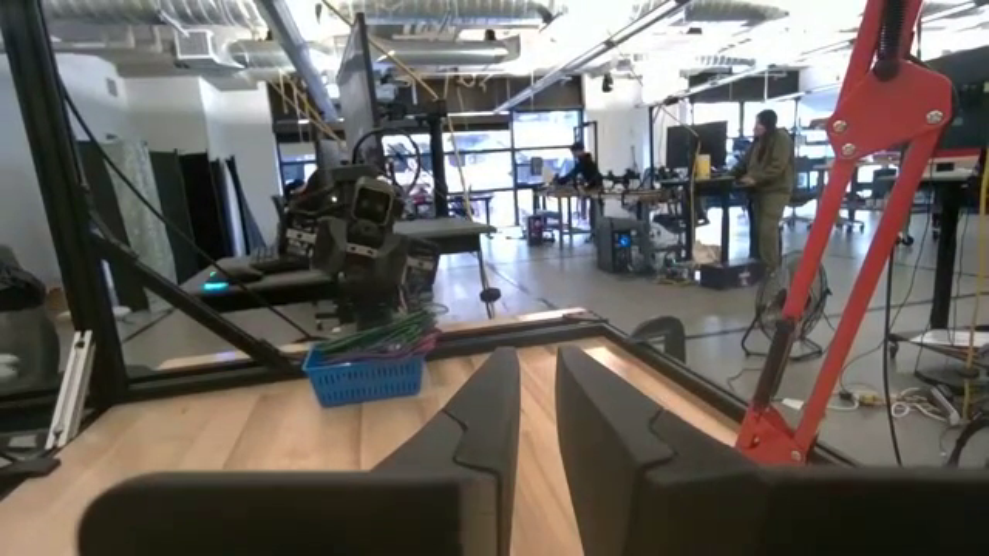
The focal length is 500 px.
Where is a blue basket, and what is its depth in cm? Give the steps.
Location: (376, 379)
Opposite edges: (310, 375), (421, 385)
Size in the image = √((421 − 310)² + (385 − 375)²) = 111 px
True size ≈ 13.6 cm
Distance from the camera = focal length × true size ÷ size in the image = 500 × 13.6 ÷ 111 = 61.3 cm
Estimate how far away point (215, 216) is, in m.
5.72
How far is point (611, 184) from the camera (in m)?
5.70
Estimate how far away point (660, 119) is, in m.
5.62
